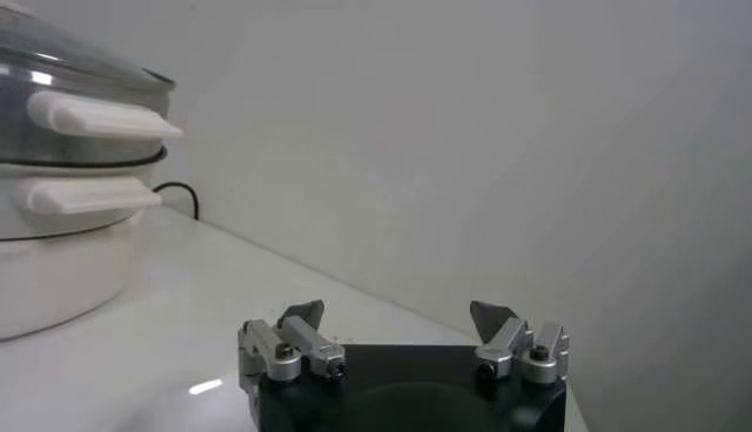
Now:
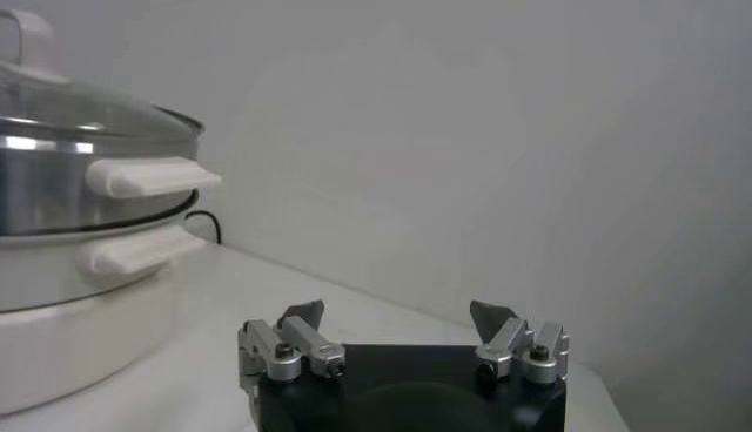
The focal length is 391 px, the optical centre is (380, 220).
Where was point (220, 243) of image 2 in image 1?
[197, 219]
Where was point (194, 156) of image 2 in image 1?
[162, 112]
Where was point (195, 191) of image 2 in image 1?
[163, 149]
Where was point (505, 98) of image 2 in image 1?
[494, 89]
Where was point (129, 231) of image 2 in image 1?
[77, 174]
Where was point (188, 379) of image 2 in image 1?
[132, 341]
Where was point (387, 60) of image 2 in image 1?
[378, 43]
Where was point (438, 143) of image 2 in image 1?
[424, 132]
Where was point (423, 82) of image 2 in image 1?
[413, 68]
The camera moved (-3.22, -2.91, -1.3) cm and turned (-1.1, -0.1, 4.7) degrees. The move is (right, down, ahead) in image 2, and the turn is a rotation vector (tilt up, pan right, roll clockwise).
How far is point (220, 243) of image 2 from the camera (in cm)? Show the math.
Match in image 1: (197, 219)
Lens distortion: small
Without the rotation = (197, 219) rotated by (1.1, 0.1, -4.7) degrees = (198, 226)
Parallax in x = 198 - 220 = -22 px
Pixels from centre = 198 - 380 = -182 px
Depth = (focal length * move right - pixels from centre * move ahead) / parallax = (391 * (-3.22) - (-182) * (-1.3)) / (-22) = (-1259.02 - 236.6) / (-22) = -1495.62 / (-22) = 68.0 cm
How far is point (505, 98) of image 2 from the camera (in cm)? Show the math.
Match in image 1: (494, 89)
Lens distortion: small
Without the rotation = (494, 89) rotated by (1.1, 0.1, -4.7) degrees = (484, 72)
Parallax in y = 72 - 98 = -26 px
Pixels from centre = 72 - 220 = -148 px
Depth = (focal length * move down - pixels from centre * move ahead) / parallax = (391 * (-2.91) - (-148) * (-1.3)) / (-26) = (-1137.81 - 192.4) / (-26) = -1330.21 / (-26) = 51.2 cm
